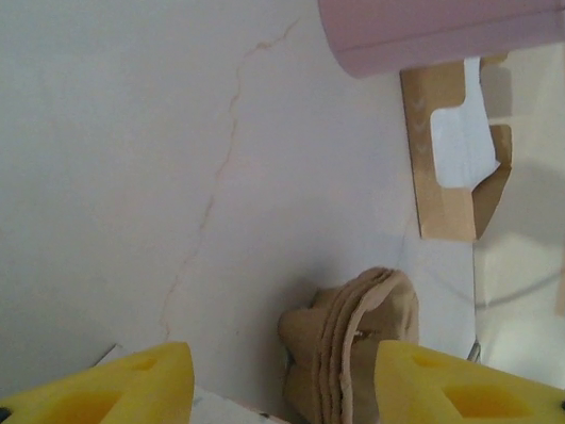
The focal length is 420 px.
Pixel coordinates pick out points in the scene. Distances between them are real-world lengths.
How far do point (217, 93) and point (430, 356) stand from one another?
0.165m

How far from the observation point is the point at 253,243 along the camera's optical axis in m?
0.235

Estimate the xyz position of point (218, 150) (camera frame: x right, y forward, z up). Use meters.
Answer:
(-0.032, 0.210, 0.031)

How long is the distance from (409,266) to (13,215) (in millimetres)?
375

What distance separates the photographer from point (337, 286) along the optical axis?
1.036 feet

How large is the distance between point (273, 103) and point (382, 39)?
0.090 meters

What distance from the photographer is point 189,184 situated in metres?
0.197

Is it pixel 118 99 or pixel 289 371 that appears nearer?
pixel 118 99

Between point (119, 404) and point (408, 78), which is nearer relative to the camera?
point (119, 404)

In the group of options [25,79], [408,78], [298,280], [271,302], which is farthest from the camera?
[408,78]

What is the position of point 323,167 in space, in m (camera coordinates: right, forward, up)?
(0.029, 0.291, 0.031)

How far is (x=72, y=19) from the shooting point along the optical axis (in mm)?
149

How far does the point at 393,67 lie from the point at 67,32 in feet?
0.731

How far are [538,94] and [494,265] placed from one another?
0.270m

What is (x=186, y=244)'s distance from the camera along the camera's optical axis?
0.647ft

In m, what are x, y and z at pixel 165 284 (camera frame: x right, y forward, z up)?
(-0.053, 0.189, -0.033)

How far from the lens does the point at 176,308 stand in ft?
0.636

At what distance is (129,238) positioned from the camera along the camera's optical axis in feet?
0.565

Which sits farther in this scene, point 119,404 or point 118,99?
point 118,99

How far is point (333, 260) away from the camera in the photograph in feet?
1.012

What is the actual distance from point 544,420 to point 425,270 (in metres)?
0.436

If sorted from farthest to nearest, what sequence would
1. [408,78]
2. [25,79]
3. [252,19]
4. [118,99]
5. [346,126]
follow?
[408,78]
[346,126]
[252,19]
[118,99]
[25,79]

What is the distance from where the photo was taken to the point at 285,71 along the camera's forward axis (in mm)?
251
